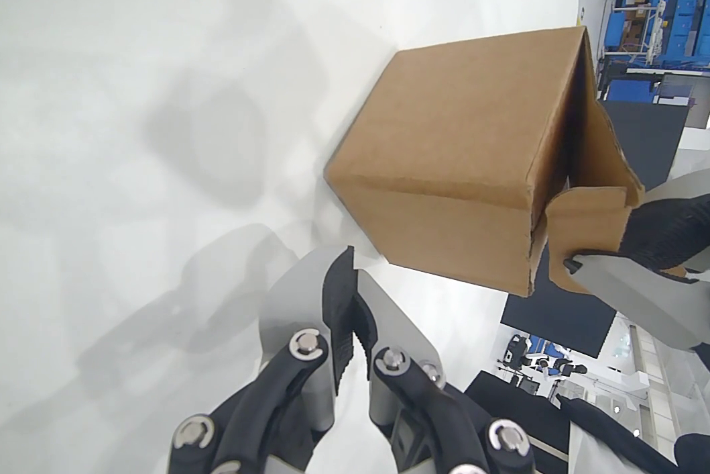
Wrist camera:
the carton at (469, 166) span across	10.4 cm
